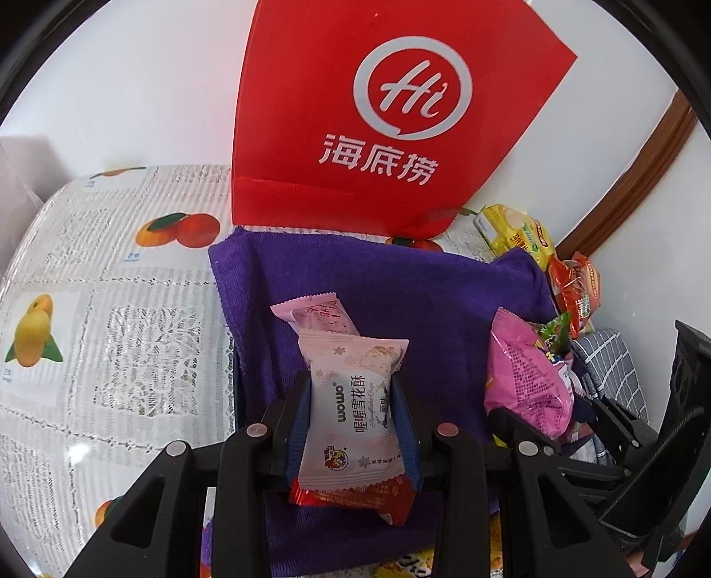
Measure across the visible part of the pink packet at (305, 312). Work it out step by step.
Real size ≈ 5.1 cm
Edges: (272, 311), (347, 314)
Apparent size = √((347 − 272)² + (314 − 311)²) = 75 px
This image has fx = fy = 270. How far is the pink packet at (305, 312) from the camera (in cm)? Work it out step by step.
Depth = focal length × real size ÷ apparent size = 270 × 5.1 ÷ 75 = 18.4 cm
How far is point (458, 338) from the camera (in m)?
0.228
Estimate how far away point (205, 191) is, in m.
0.237
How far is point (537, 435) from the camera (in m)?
0.111
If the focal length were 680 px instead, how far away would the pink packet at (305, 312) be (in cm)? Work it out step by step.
Depth = focal length × real size ÷ apparent size = 680 × 5.1 ÷ 75 = 46.2 cm
